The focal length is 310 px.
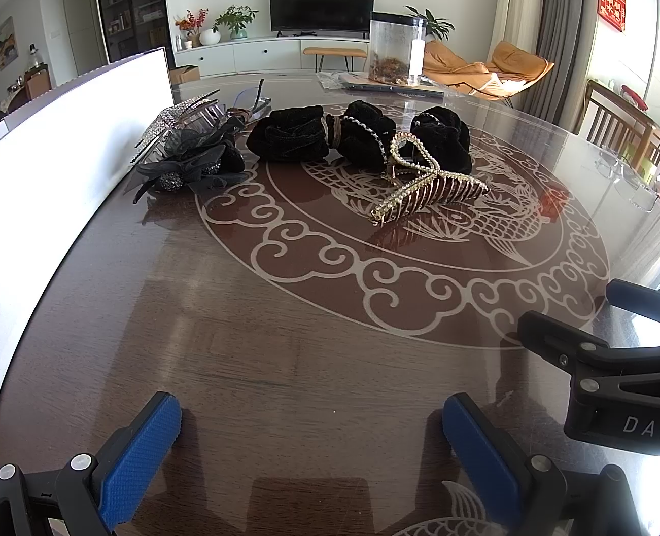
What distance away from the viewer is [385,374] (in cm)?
12.0

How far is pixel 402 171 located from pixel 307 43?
2.616 meters

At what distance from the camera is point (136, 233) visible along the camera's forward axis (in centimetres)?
17.5

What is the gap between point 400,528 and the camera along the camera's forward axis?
0.078 m

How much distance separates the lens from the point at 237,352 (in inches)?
4.86

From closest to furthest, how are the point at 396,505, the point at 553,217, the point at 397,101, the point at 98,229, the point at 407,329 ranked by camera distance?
1. the point at 396,505
2. the point at 407,329
3. the point at 98,229
4. the point at 553,217
5. the point at 397,101

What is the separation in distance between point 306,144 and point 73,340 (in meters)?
0.191

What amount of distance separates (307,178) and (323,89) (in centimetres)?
26.8

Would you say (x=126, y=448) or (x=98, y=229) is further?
(x=98, y=229)

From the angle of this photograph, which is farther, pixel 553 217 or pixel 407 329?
pixel 553 217

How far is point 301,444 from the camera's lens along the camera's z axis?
99 millimetres

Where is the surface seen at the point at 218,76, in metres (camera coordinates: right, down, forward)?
(-0.965, -1.786, 2.336)

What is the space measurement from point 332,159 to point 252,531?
240mm

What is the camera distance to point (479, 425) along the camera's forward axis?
79 millimetres

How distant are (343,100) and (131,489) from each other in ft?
1.361

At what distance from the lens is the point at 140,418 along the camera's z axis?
0.076m

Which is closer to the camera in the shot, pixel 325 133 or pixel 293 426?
pixel 293 426

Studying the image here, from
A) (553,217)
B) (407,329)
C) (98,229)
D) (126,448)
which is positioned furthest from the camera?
(553,217)

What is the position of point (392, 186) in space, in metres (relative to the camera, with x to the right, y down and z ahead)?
(0.045, -0.059, 0.216)

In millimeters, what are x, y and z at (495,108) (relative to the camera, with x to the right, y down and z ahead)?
(292, -290, 445)

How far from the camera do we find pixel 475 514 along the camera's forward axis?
0.080 meters

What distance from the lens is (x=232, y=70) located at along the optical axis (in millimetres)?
2300

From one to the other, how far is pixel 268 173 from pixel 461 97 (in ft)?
1.404
